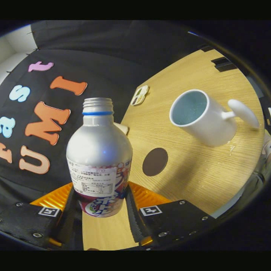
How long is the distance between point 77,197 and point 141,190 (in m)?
0.066

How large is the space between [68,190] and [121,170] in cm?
6.1

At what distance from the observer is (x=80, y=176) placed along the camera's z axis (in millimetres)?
89

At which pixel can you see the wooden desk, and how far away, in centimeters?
(191,172), 17.5 centimeters

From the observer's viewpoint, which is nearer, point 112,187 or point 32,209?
point 32,209

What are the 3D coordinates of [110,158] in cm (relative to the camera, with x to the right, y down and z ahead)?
(-1.8, 2.0, 8.8)

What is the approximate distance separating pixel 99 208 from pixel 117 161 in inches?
2.53

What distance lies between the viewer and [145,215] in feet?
0.217

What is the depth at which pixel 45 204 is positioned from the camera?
65 millimetres

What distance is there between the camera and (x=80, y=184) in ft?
0.300

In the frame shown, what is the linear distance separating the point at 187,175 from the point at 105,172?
148 millimetres

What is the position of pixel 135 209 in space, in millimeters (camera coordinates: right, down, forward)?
(5, 65, 80)

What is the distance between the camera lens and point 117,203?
0.360ft

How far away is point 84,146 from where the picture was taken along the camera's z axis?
0.280 ft

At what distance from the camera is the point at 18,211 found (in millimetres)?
38

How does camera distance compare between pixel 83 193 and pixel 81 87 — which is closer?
pixel 83 193

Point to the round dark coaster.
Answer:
[154,162]

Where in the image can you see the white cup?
(201, 116)

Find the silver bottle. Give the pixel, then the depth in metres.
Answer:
(99,154), 0.085 metres

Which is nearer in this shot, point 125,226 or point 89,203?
point 89,203

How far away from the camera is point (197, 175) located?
0.162 metres
